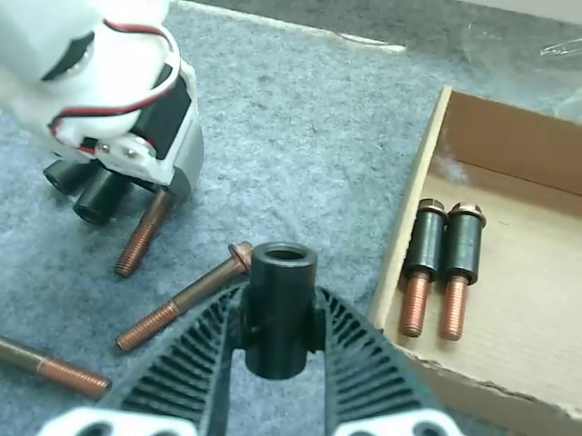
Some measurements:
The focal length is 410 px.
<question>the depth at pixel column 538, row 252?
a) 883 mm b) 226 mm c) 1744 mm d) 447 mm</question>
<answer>b</answer>
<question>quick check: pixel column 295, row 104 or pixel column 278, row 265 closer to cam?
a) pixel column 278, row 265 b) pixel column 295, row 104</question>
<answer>a</answer>
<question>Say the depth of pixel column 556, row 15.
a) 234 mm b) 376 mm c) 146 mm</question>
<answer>b</answer>
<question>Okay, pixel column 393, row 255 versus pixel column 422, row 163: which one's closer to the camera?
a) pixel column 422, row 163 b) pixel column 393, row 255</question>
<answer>b</answer>
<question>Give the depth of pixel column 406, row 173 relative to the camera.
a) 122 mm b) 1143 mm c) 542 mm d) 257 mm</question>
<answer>d</answer>
